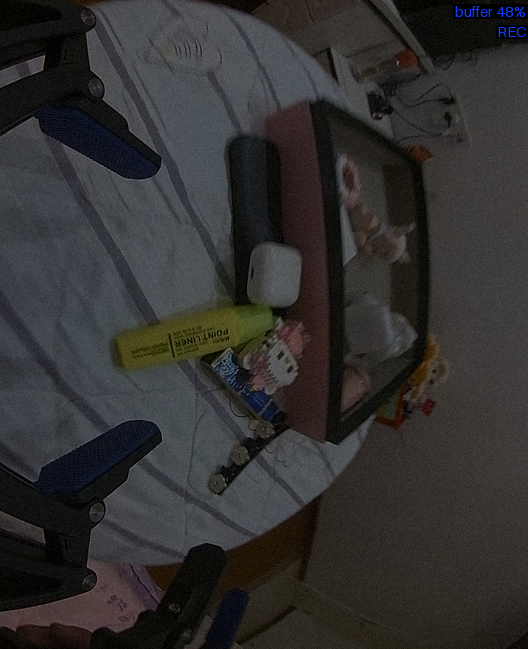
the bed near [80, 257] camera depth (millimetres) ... 130
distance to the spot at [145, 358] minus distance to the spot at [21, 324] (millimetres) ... 46
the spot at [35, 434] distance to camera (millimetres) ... 120
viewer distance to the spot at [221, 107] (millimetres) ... 169
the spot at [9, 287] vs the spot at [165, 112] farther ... spot at [165, 112]
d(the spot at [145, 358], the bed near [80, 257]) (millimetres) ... 68
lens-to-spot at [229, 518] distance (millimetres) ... 238
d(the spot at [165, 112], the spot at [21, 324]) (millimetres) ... 156
